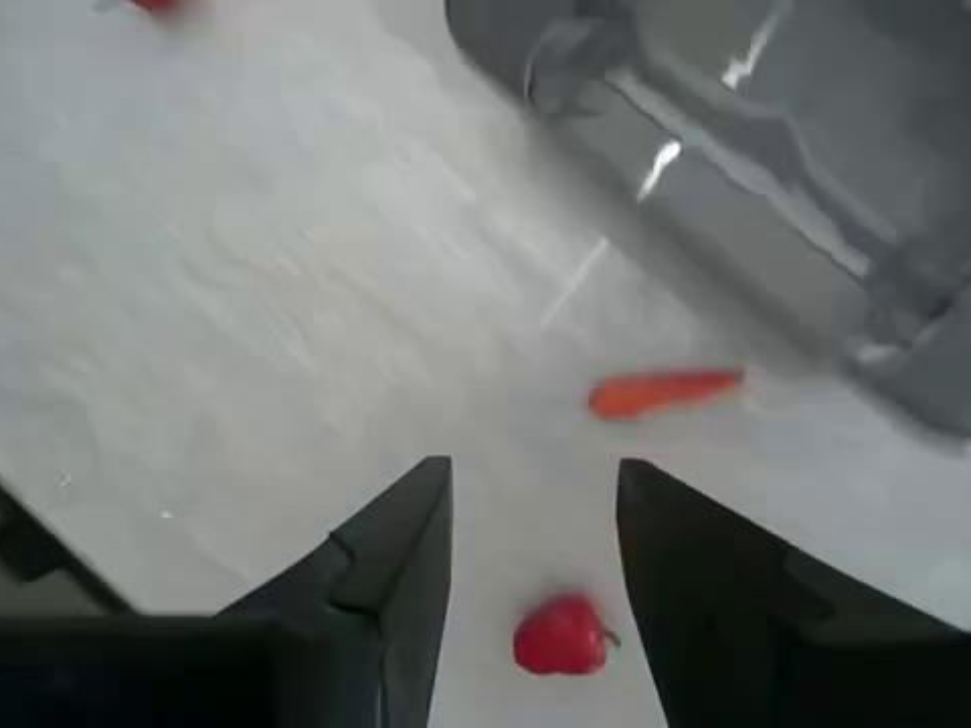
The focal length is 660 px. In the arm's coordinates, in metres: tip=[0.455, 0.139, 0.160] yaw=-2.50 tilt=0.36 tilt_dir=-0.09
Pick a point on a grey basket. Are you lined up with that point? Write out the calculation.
Grey basket: at (840, 164)
Where the gripper would land: (614, 369)
Offset right in the picture ≈ 0.078 m
Offset up in the picture ≈ 0.076 m
Picture right, in the arm's axes = (cos(yaw), sin(yaw)) = (cos(-2.50), sin(-2.50)) = (-0.801, -0.598)
Picture up, in the arm's axes = (-sin(yaw), cos(yaw)) = (0.598, -0.801)
Move = offset right × picture right + offset up × picture up = 0.078 × (-0.801, -0.598) + 0.076 × (0.598, -0.801) = (-0.017, -0.108) m
New position = tip + move = (0.455, 0.139) + (-0.017, -0.108) = (0.438, 0.031) m
Length of the move = √((-0.017)² + (-0.108)²) = 0.109 m
Lined up (within 0.02 m)? 0.109 ≥ 0.02, so no
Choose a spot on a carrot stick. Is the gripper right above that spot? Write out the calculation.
Carrot stick: at (666, 391)
Where the gripper would land: (614, 369)
Offset right in the picture ≈ 0.020 m
Offset up in the picture ≈ -0.006 m
Picture right, in the arm's axes = (cos(yaw), sin(yaw)) = (cos(-2.50), sin(-2.50)) = (-0.801, -0.598)
Picture up, in the arm's axes = (-sin(yaw), cos(yaw)) = (0.598, -0.801)
Move = offset right × picture right + offset up × picture up = 0.020 × (-0.801, -0.598) + (-0.006) × (0.598, -0.801) = (-0.020, -0.007) m
New position = tip + move = (0.455, 0.139) + (-0.020, -0.007) = (0.435, 0.132) m
Length of the move = √((-0.020)² + (-0.007)²) = 0.021 m
Lined up (within 0.02 m)? 0.021 ≥ 0.02, so no
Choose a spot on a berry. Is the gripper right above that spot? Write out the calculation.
Berry: at (561, 635)
Where the gripper would land: (614, 369)
Offset right in the picture ≈ -0.015 m
Offset up in the picture ≈ -0.100 m
Picture right, in the arm's axes = (cos(yaw), sin(yaw)) = (cos(-2.50), sin(-2.50)) = (-0.801, -0.598)
Picture up, in the arm's axes = (-sin(yaw), cos(yaw)) = (0.598, -0.801)
Move = offset right × picture right + offset up × picture up = -0.015 × (-0.801, -0.598) + (-0.100) × (0.598, -0.801) = (-0.048, 0.089) m
New position = tip + move = (0.455, 0.139) + (-0.048, 0.089) = (0.407, 0.228) m
Length of the move = √((-0.048)² + 0.089²) = 0.101 m
Lined up (within 0.02 m)? 0.101 ≥ 0.02, so no
